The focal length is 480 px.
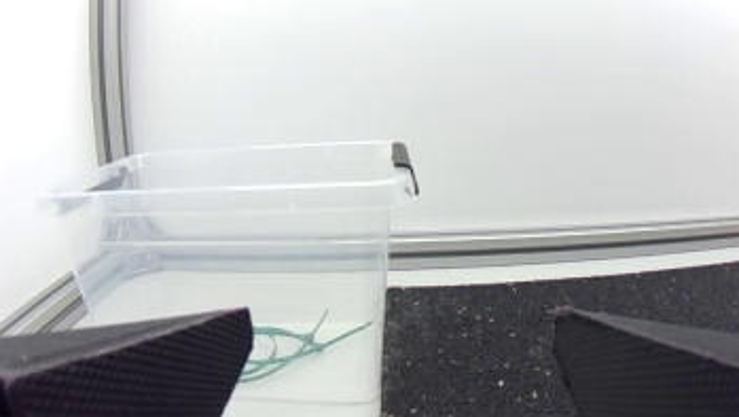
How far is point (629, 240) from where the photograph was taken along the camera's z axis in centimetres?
58.6

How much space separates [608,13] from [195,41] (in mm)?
547

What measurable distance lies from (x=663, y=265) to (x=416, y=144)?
0.366 meters

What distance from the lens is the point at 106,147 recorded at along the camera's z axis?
22.37 inches

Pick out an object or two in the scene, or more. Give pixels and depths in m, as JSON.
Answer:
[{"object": "bin", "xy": [253, 195], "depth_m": 0.287}]

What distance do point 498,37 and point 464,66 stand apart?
2.31 inches

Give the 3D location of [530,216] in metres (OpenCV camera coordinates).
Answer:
(0.217, 0.012, 0.626)

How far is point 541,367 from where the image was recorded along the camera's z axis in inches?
13.96

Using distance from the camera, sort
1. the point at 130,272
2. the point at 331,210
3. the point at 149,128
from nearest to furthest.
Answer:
1. the point at 331,210
2. the point at 130,272
3. the point at 149,128

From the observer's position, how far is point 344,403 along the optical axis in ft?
1.134

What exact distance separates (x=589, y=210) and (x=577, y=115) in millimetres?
136

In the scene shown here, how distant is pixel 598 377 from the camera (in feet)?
0.282

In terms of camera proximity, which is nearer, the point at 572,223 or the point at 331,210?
the point at 331,210

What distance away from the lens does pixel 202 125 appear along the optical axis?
606 millimetres

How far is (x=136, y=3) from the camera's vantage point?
1.837ft

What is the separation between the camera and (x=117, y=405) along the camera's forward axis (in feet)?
0.222

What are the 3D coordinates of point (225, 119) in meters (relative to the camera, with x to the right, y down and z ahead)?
(-0.190, -0.115, 0.603)

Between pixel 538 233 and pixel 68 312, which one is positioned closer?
pixel 68 312
